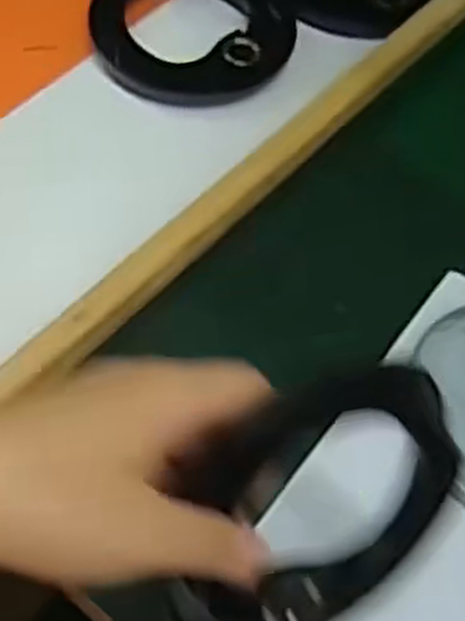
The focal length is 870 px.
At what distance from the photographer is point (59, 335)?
40.9 centimetres

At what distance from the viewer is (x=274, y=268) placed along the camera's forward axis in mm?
490

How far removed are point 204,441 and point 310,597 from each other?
10.1 centimetres

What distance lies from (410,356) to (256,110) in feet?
0.594

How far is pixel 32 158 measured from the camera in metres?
0.492

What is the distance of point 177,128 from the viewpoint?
1.707 feet

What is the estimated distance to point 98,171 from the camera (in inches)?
19.49

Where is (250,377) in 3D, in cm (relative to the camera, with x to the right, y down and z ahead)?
(0.5, 2.3, 29.6)

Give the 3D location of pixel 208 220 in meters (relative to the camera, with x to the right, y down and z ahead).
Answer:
(-0.014, -0.046, 0.461)

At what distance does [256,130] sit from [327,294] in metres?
0.113

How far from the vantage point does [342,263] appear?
1.631 feet

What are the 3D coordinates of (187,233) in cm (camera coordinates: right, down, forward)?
(-2.4, -3.9, 45.4)

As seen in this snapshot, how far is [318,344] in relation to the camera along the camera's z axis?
473 mm

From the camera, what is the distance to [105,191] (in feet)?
1.618

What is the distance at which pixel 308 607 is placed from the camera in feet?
1.122

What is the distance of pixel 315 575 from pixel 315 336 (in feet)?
0.524
